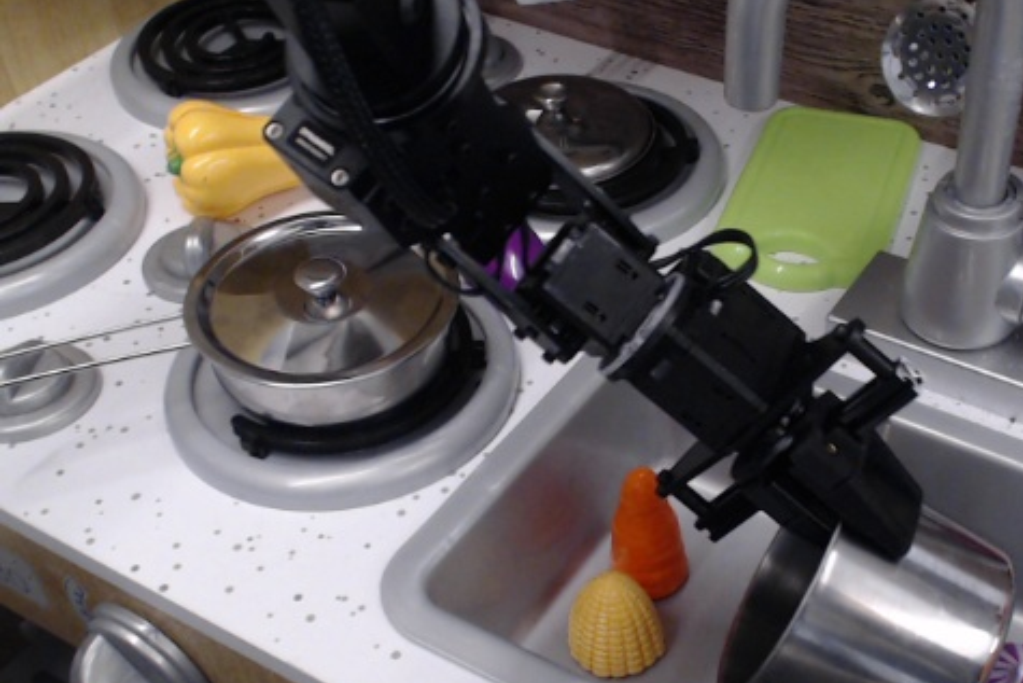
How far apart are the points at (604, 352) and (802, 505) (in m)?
0.082
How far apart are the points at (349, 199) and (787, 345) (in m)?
0.157
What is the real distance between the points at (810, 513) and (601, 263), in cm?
10.6
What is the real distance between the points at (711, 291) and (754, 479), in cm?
6.2
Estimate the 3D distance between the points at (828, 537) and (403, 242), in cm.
16.7
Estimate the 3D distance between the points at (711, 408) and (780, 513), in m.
0.044
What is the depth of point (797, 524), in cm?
42.5
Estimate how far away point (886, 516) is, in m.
0.413
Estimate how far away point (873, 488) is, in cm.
40.8
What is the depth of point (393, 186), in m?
0.327
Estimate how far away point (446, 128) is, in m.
0.332
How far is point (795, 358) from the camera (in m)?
0.413
